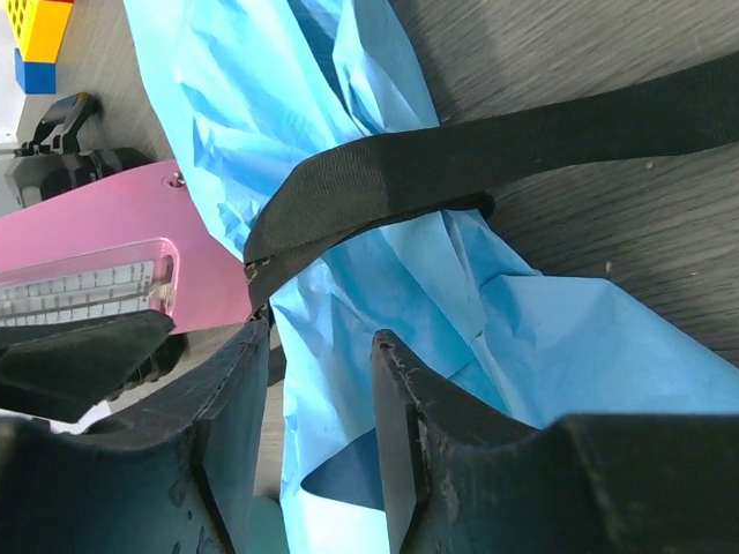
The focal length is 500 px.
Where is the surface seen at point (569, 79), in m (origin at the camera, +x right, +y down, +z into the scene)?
(0.072, -0.072, 0.187)

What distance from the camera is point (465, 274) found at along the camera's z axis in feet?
0.528

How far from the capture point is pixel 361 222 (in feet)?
0.520

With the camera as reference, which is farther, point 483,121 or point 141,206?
point 141,206

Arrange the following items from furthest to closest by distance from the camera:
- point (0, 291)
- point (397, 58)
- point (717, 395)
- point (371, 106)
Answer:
point (0, 291)
point (397, 58)
point (371, 106)
point (717, 395)

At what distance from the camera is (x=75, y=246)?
0.268 meters

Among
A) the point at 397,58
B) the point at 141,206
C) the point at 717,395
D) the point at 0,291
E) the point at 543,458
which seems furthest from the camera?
the point at 141,206

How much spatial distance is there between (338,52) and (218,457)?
140 millimetres

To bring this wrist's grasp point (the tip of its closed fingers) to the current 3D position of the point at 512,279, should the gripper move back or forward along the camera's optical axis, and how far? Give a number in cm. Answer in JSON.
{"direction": "forward", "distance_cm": 2.6}

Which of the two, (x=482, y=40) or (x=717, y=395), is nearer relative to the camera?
(x=717, y=395)

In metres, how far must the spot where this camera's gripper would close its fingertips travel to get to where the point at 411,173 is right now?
0.057

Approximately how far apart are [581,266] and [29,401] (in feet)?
0.771

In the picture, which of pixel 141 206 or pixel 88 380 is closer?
pixel 88 380

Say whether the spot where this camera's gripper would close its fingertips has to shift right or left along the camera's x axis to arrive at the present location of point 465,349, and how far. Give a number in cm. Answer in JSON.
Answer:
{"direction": "right", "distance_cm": 4.6}

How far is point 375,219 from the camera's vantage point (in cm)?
15.8

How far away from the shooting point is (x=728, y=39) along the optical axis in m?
0.156

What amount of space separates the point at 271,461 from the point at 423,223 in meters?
0.309

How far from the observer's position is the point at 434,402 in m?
0.089

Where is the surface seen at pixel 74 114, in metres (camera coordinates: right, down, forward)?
(-0.280, -0.154, 0.449)

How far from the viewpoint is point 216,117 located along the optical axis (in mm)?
190

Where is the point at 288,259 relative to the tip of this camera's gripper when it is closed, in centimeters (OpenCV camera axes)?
(-1.3, -2.4, 2.3)

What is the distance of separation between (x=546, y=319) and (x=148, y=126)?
1.238 feet

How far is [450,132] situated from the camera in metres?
0.157

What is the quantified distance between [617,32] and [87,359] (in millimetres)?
235

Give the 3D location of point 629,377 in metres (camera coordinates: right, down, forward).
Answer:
(0.076, 0.030, 0.153)

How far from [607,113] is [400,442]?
0.416 ft

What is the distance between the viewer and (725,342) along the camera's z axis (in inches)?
6.92
